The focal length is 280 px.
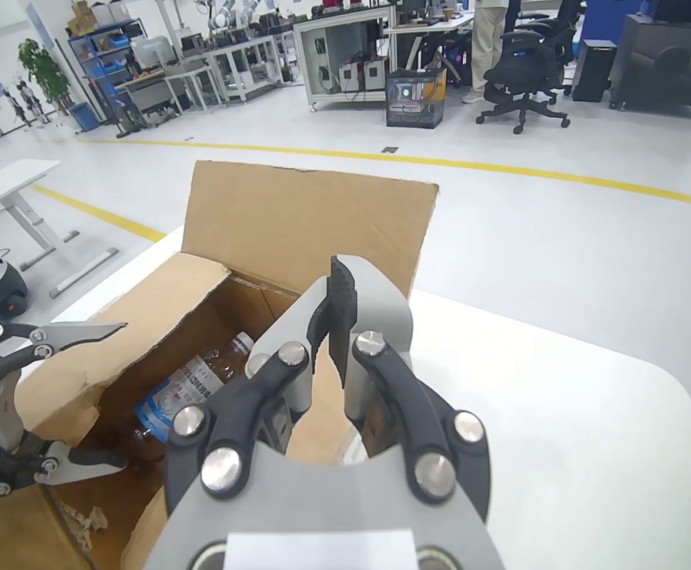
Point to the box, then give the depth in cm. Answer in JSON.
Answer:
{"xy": [304, 215], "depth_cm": 26.5}

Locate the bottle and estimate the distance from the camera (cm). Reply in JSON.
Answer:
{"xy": [184, 386], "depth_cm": 34.2}

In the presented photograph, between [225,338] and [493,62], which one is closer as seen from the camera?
[225,338]

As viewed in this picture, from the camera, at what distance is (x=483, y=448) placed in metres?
0.07

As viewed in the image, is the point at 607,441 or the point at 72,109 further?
the point at 72,109

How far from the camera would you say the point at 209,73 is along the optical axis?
12.866 ft

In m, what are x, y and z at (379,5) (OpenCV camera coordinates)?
(0.311, -2.538, 2.397)

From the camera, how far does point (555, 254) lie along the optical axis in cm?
127.7

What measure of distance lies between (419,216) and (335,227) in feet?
0.24

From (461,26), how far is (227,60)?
3385 mm

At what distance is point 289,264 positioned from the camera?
275 millimetres

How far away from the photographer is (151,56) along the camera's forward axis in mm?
3927

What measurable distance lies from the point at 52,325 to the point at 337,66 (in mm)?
3623

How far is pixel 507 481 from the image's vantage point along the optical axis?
0.28 meters

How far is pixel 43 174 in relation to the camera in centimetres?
131.9

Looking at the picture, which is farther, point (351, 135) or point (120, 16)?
point (120, 16)

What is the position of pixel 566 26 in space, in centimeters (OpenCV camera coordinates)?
(170.9, -198.2, 196.6)

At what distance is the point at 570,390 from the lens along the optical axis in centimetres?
31.9

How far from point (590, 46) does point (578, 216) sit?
197.2 cm
